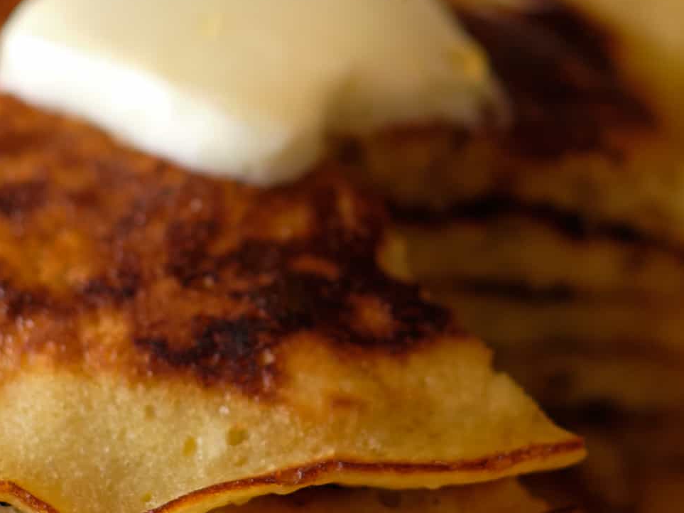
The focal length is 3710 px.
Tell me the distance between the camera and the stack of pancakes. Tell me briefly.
About 32.8 centimeters.

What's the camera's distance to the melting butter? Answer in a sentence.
The depth is 35.0 centimeters.

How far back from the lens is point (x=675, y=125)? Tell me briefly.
37.5 centimeters from the camera.

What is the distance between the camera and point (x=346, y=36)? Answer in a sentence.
Its depth is about 35.6 centimeters.

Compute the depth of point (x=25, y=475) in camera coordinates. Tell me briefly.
Somewhere near 32.1 centimeters.

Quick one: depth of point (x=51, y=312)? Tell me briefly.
Estimated at 33.3 centimeters.

